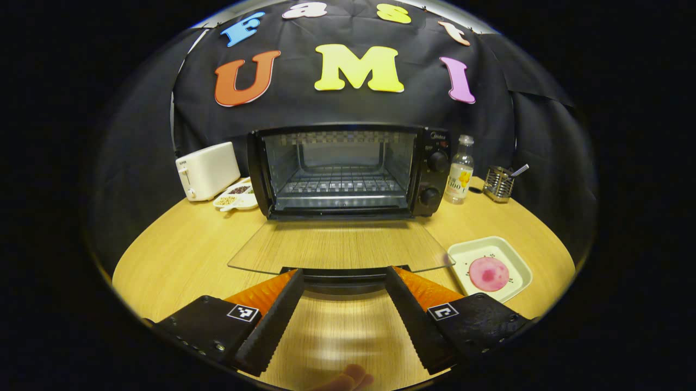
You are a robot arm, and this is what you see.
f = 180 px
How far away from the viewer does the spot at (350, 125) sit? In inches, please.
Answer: It's roughly 8.8 in from the lens.
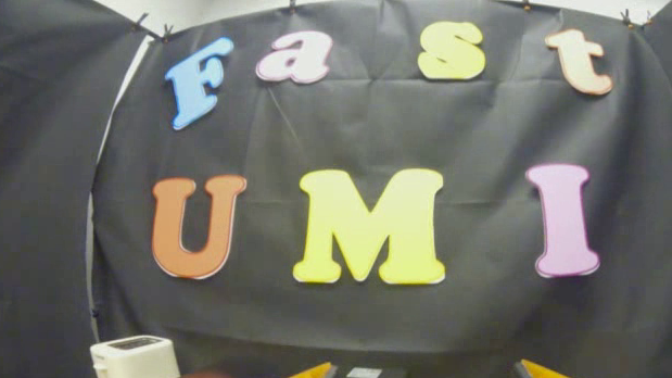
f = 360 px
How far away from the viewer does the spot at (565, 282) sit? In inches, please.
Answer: It's roughly 25.3 in from the lens.
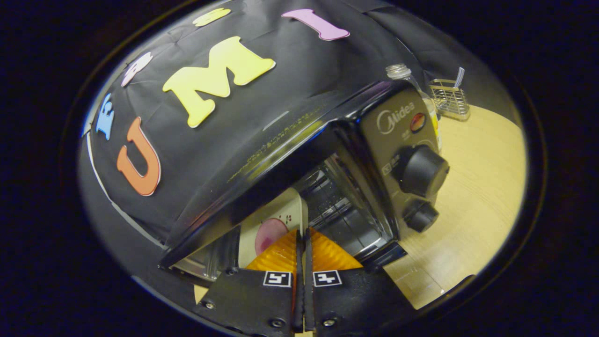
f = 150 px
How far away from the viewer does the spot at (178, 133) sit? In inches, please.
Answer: It's roughly 13.4 in from the lens.
